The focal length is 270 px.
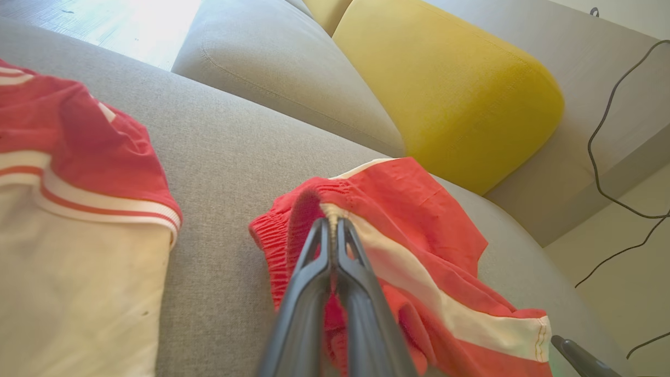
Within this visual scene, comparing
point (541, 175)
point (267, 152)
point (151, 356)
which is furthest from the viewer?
point (541, 175)

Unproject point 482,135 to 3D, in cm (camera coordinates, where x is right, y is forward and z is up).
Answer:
(39.2, 71.5, 14.1)

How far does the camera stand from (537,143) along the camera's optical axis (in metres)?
0.768

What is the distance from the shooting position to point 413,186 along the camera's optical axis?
30.6cm

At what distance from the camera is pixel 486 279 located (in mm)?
325

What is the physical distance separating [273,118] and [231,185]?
0.162m

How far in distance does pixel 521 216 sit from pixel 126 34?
1572 mm

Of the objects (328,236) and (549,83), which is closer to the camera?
(328,236)

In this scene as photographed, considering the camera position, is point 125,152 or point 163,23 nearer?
point 125,152

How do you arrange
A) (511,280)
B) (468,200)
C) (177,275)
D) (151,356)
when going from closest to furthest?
(151,356)
(177,275)
(511,280)
(468,200)

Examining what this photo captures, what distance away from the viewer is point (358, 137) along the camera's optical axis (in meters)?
0.650

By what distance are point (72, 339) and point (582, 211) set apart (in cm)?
109.5

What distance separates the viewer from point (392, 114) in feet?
2.982

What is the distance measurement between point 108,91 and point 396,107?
2.650 ft

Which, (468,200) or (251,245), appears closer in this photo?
(251,245)

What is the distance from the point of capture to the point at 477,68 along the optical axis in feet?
2.301

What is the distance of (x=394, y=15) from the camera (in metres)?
1.074

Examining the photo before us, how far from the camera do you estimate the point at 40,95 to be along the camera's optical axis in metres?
0.113

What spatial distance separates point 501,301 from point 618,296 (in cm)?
80.1

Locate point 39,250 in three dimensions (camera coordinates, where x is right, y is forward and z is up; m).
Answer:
(-0.122, 0.102, -0.025)

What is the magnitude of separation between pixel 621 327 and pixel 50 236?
112.5 cm

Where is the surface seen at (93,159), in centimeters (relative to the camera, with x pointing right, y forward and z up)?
(-12.3, 13.2, 1.5)

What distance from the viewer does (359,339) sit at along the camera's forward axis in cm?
5.9
